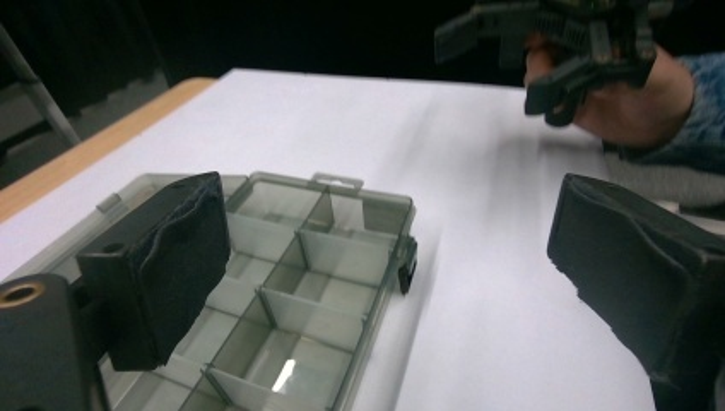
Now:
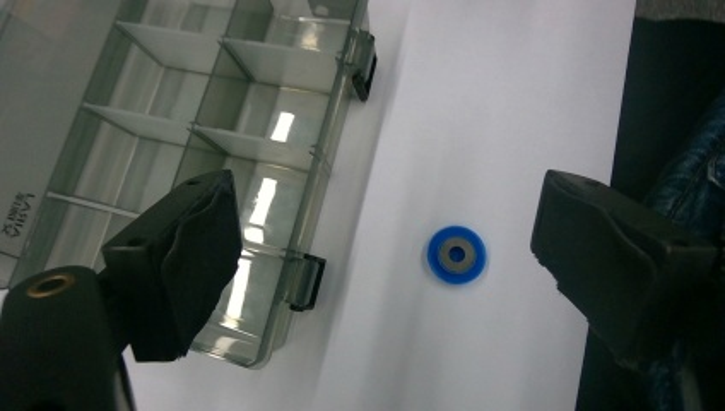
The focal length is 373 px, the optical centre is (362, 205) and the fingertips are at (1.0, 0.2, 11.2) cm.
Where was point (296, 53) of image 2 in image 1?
[355, 246]
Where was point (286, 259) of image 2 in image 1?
out of view
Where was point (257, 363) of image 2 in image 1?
out of view
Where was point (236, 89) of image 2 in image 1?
[294, 274]
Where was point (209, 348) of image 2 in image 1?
out of view
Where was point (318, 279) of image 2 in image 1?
out of view
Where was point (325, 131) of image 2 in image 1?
[376, 305]
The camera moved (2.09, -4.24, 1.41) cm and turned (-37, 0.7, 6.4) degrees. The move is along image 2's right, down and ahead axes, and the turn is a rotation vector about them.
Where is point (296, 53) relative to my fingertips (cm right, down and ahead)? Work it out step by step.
In image 1: (355, 246)
Lens distortion: small
Corrected for the turn = (355, 246) rotated by (37, -0.7, -6.4) degrees = (339, -15)
Parallax in y = -15 - 53 = -68 px
Pixels from centre = -15 - 205 = -220 px
Depth = (focal length * move down - pixels from centre * move ahead) / parallax = (373 * (-4.24) - (-220) * 1.41) / (-68) = (-1581.52 - (-310.2)) / (-68) = -1271.32 / (-68) = 18.7 cm
Right of the camera = (x - centre x) * depth / focal length = (296 - 362) * 18.7 / 373 = -3.3 cm
Down from the camera = (y - centre y) * depth / focal length = (53 - 205) * 18.7 / 373 = -7.6 cm
Offset = (right, down, depth) - fingertips = (-3.3, -7.6, 18.7) - (1.0, 0.2, 11.2) = (-4.3, -7.8, 7.5) cm
Between the fingers? no
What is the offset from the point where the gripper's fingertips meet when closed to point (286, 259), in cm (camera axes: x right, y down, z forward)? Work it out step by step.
In image 1: out of view, so can't triangulate
Depth by eye ≈ 16.3 cm
Right of the camera = (x - centre x) * depth / focal length = (286 - 362) * 16.3 / 373 = -3.3 cm
Down from the camera = (y - centre y) * depth / focal length = (259 - 205) * 16.3 / 373 = 2.4 cm
Offset = (right, down, depth) - fingertips = (-3.3, 2.4, 16.3) - (1.0, 0.2, 11.2) = (-4.3, 2.2, 5.1) cm
Between the fingers? no
